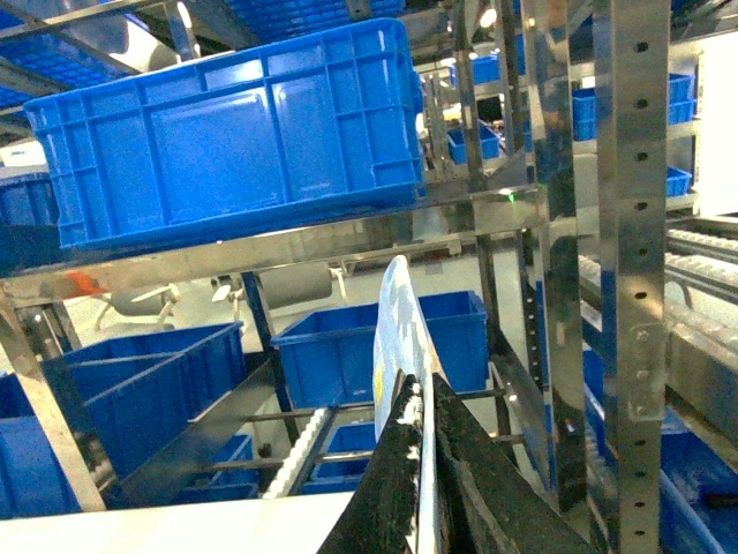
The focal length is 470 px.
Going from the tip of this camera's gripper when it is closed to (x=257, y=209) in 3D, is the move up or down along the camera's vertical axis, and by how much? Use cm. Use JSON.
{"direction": "up", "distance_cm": 10.1}

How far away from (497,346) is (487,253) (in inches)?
9.27

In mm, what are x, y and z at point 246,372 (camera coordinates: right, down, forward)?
(-403, 257, 1374)

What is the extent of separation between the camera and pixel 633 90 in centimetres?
44.2

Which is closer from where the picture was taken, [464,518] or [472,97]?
[464,518]

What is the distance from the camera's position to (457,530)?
0.076 meters

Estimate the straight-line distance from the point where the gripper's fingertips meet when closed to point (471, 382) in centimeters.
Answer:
93.4

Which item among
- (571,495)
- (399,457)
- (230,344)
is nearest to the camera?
(399,457)

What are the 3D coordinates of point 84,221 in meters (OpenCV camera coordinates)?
(-0.332, -0.072, 0.513)

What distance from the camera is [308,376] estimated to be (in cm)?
103.4

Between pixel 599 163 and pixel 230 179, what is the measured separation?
15.30 inches

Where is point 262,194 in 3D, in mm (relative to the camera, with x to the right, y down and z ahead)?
(-127, -97, 494)

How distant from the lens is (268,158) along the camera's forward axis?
48.8cm

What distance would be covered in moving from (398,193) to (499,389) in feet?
2.247

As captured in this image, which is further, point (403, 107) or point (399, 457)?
point (403, 107)

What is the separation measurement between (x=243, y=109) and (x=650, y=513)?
0.697 meters

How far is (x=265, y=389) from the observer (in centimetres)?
129.1

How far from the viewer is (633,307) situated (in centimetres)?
51.5

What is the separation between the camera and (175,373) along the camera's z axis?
102.9 cm

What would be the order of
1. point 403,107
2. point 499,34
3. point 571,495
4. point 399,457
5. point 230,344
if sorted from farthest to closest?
point 230,344, point 499,34, point 571,495, point 403,107, point 399,457

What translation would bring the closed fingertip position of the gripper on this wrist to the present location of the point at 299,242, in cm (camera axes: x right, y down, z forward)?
(-9.5, -6.7, 38.5)

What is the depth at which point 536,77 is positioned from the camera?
1.420 ft

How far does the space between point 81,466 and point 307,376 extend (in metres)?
0.472

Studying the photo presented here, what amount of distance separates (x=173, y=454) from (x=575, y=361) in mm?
726

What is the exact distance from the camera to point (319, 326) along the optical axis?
1.288 metres

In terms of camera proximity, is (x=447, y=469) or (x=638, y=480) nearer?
(x=447, y=469)

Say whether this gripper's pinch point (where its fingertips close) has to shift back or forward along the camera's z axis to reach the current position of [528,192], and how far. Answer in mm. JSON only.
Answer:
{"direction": "forward", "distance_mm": 361}
